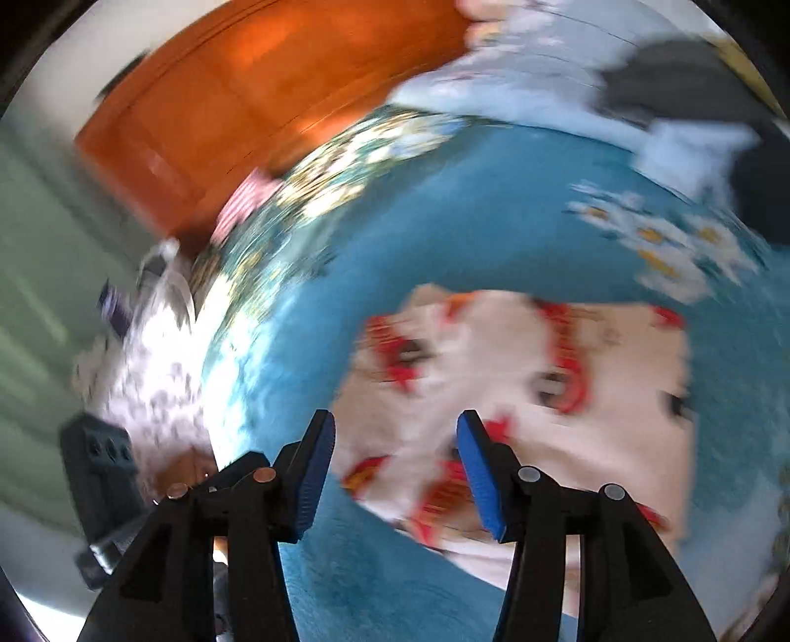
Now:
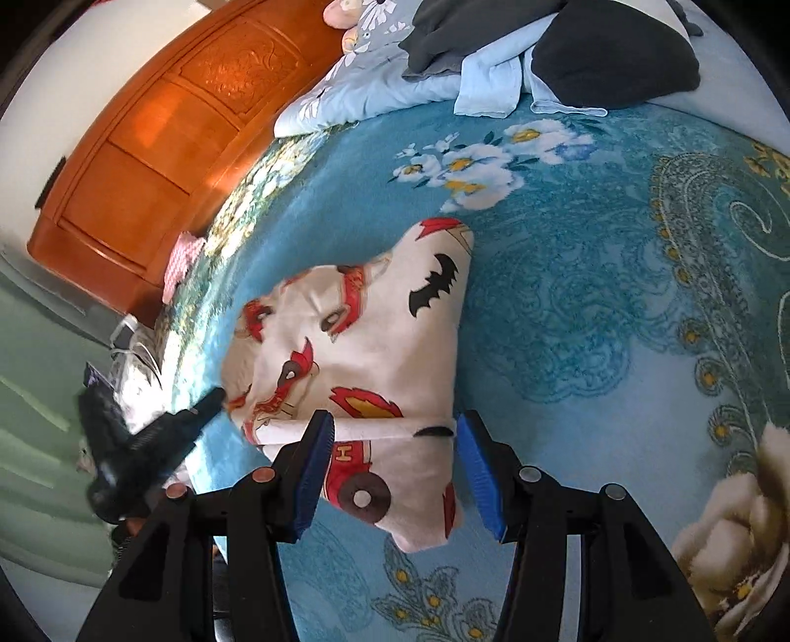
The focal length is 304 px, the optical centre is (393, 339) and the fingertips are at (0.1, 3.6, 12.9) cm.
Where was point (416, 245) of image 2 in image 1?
[654, 334]
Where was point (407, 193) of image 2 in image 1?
[595, 240]
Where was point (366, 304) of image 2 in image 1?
[596, 381]
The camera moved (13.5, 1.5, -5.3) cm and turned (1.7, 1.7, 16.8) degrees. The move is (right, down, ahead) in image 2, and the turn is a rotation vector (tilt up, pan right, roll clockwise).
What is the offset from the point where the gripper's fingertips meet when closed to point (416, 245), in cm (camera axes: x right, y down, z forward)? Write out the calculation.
Same point in image 1: (654, 334)
Lens distortion: too large to triangulate
Depth ≈ 18.4 cm
Right of the camera ≈ 1.4 cm
Down from the camera ≈ -5.9 cm
From the fingertips = (right, down, depth) - fingertips = (1.4, -5.9, 18.4) - (0.1, 3.6, 12.9) = (1.3, -9.5, 5.5) cm
If I closed now, would that point be between the fingertips? no
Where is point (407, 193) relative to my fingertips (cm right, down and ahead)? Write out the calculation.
Same point in image 1: (595, 240)
Lens distortion: too large to triangulate
Depth ≈ 28.7 cm
Right of the camera ≈ 1.4 cm
Down from the camera ≈ -15.1 cm
From the fingertips = (right, down, depth) - fingertips = (1.4, -15.1, 28.7) - (0.1, 3.6, 12.9) = (1.3, -18.7, 15.8) cm
If I closed now, would that point be between the fingertips? no
